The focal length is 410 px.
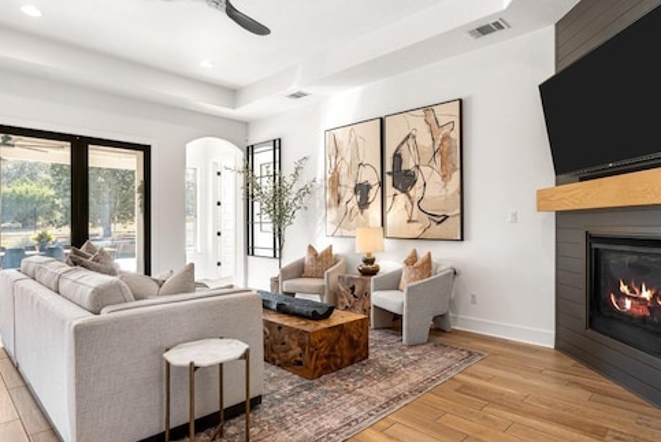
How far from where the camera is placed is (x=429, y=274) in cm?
408

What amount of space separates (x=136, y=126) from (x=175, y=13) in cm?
235

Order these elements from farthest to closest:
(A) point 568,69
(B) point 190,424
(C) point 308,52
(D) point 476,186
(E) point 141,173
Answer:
(E) point 141,173 > (C) point 308,52 > (D) point 476,186 > (A) point 568,69 > (B) point 190,424

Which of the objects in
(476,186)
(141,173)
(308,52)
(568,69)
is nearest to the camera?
(568,69)

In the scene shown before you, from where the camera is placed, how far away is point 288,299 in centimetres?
349

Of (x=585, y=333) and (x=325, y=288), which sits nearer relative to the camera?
(x=585, y=333)

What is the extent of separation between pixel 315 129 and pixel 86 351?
15.0ft

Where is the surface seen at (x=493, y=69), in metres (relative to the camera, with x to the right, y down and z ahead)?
(1.61, -1.50, 3.94)

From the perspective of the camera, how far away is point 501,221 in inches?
153

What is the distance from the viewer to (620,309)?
9.35 feet

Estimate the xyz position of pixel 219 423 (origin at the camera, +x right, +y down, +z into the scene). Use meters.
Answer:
(-0.59, 1.09, 2.20)

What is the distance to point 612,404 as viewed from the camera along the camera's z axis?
247 centimetres

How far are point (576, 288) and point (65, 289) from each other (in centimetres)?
364

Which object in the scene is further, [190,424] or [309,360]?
[309,360]

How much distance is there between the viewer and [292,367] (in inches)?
120

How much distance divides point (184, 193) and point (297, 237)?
1.87 metres

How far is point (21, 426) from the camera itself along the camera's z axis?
92.2 inches

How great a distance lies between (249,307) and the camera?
2388mm

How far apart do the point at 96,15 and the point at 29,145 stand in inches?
80.3

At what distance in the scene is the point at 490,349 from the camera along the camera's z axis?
3538 millimetres

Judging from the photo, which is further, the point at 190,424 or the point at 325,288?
the point at 325,288

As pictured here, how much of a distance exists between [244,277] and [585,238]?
5.42 meters

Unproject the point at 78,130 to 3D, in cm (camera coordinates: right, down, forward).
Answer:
(-322, -116, 534)
